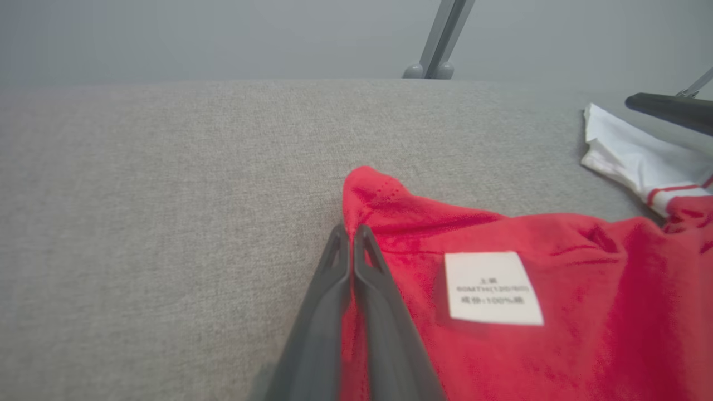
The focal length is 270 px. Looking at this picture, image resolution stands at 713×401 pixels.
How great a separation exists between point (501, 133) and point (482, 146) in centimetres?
3.1

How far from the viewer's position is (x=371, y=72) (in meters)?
0.48

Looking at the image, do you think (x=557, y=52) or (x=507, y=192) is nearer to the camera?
(x=507, y=192)

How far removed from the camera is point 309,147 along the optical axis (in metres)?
0.17

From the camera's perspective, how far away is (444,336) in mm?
99

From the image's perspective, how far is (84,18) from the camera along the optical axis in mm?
301

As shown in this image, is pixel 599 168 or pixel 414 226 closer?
pixel 414 226

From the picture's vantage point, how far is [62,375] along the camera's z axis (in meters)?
0.08

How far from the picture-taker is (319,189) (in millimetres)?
148

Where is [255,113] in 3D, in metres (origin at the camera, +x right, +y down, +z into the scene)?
(-0.066, -0.054, 0.184)

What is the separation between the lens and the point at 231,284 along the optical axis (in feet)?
0.36

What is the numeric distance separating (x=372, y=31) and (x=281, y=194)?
0.39 m

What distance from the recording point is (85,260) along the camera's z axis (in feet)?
0.35

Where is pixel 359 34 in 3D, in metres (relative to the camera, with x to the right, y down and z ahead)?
(0.009, -0.251, 0.427)

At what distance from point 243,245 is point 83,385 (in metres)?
0.07

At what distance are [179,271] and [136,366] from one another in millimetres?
34

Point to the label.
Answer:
[493,287]

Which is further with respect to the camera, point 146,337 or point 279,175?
point 279,175

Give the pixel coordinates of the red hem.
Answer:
[390,206]
